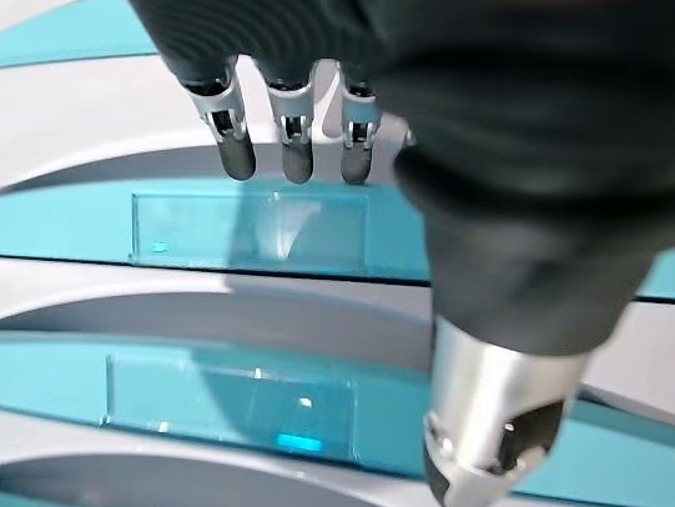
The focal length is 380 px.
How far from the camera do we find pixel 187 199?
140 mm

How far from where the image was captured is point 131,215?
14.2 centimetres

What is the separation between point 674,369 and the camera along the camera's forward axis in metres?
0.10

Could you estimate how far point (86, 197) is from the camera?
0.15m

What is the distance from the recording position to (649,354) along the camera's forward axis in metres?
0.11

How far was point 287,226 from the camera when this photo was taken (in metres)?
0.13

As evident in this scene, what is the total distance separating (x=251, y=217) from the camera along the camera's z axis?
0.448 ft

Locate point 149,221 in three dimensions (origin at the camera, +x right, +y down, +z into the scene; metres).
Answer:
(-0.070, -0.012, 0.141)

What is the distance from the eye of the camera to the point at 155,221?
14.0 cm

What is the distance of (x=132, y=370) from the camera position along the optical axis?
0.13 metres
